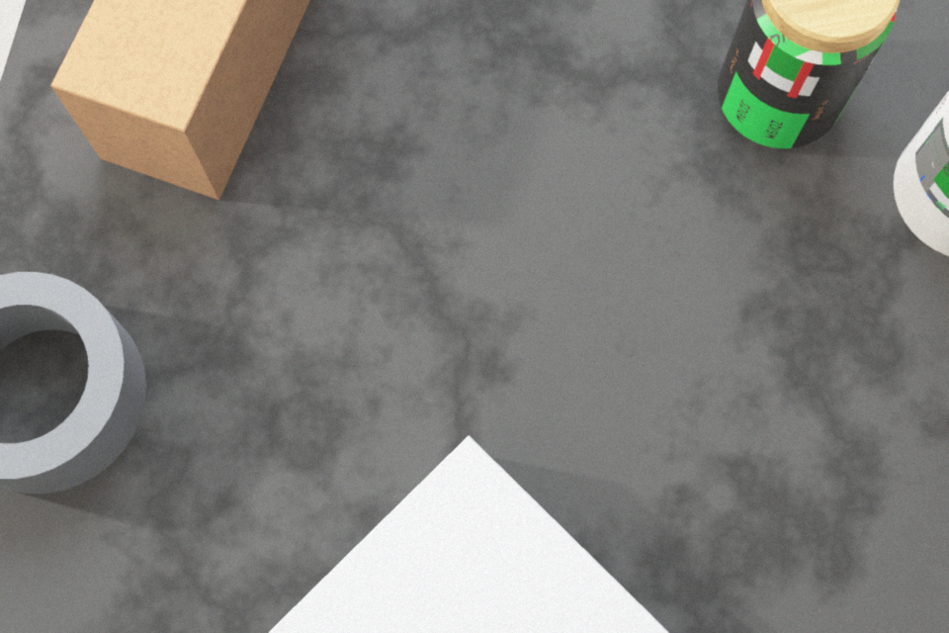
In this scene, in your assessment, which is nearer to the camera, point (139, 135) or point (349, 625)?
point (349, 625)

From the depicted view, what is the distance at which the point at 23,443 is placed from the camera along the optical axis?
0.674 metres

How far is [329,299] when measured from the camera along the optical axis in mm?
747

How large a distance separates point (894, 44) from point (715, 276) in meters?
0.190

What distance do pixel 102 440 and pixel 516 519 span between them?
22.3cm

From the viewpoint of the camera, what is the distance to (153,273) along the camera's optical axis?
75.2 centimetres

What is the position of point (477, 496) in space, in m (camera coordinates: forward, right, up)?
(0.667, 0.002, -0.092)

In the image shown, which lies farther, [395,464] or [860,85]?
[860,85]

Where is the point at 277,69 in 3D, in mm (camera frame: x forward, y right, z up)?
(787, -120, 150)

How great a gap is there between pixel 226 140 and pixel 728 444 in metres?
0.332

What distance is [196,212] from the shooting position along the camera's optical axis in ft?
2.503

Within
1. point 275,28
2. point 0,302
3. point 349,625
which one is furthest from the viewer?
point 275,28

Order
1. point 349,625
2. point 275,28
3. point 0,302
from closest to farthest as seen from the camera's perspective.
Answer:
point 349,625 < point 0,302 < point 275,28

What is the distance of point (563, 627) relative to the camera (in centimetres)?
64.7

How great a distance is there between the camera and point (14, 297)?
69.8 centimetres

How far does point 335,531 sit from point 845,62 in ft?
1.203

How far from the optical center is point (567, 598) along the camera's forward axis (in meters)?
0.652

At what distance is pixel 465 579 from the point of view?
655 mm

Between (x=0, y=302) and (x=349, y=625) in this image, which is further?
(x=0, y=302)

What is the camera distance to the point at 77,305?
69.6 centimetres

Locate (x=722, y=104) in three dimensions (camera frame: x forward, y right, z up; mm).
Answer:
(772, 147, 126)

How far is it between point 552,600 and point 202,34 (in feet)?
1.143

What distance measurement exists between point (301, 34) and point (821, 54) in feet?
1.038
